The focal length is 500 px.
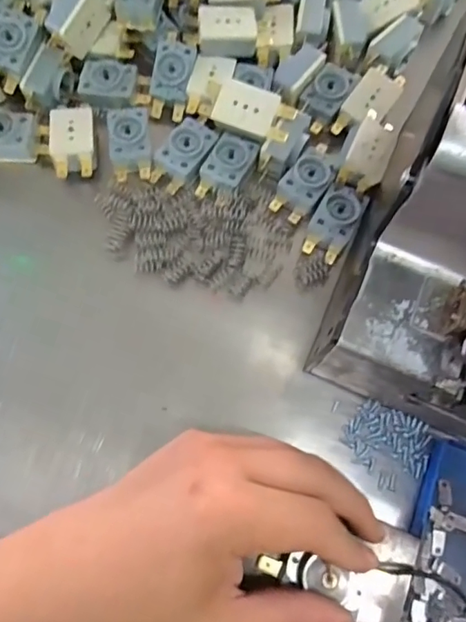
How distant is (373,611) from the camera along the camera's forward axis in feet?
0.771

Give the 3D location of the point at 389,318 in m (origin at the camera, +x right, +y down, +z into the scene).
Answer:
(0.069, 0.003, 0.222)

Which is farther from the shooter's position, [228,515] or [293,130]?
[293,130]

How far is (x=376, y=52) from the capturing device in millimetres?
336

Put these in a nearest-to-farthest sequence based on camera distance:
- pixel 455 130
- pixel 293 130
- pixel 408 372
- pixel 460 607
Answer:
1. pixel 455 130
2. pixel 408 372
3. pixel 460 607
4. pixel 293 130

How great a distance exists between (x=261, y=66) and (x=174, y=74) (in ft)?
0.199

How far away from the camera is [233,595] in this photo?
210 mm

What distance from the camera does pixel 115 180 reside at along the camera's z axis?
32.1 centimetres

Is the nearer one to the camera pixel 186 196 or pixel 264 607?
pixel 264 607

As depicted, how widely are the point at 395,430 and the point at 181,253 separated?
16.2 cm

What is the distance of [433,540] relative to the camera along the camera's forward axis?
0.871ft

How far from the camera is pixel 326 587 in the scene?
8.71 inches

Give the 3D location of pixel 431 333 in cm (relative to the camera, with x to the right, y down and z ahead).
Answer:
(8.7, 1.0, 22.0)

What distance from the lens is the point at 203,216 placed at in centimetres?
31.7

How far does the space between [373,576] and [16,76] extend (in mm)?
358

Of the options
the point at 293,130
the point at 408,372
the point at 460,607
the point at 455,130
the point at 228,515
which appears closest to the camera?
the point at 455,130

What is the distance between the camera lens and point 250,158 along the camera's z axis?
31.5cm

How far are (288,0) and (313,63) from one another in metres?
0.066

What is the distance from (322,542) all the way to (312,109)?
263mm

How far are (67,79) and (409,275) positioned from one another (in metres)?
0.261

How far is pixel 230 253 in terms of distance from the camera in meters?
0.308

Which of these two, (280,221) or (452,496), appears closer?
(452,496)

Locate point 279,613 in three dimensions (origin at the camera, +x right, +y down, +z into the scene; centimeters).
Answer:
(2.0, 12.8, 21.4)
